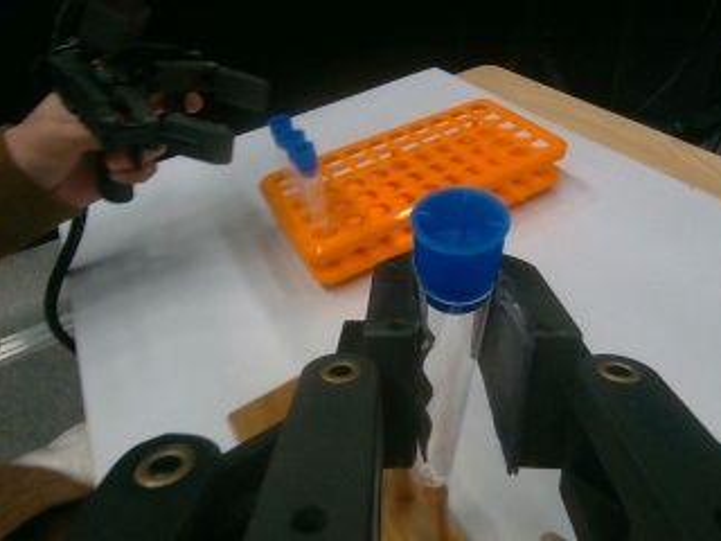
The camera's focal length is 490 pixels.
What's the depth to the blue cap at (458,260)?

2.7 in

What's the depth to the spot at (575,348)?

2.8 in

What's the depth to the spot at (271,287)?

15.7 in

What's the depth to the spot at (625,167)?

17.4 in

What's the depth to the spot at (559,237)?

15.2 in

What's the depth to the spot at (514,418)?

3.1 in

